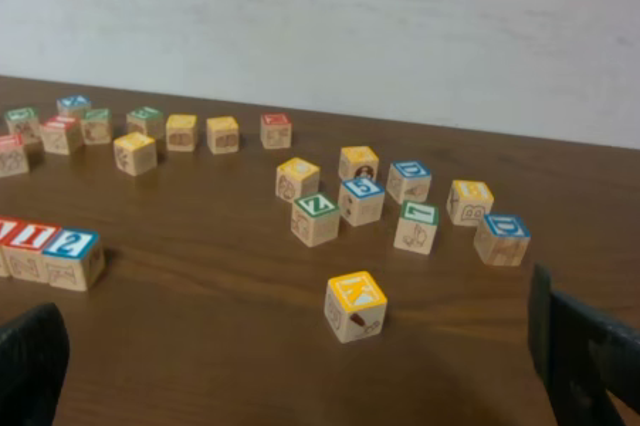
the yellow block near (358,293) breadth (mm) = 30
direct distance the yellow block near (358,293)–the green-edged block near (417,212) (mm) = 113
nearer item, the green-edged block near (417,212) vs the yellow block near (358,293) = yellow block
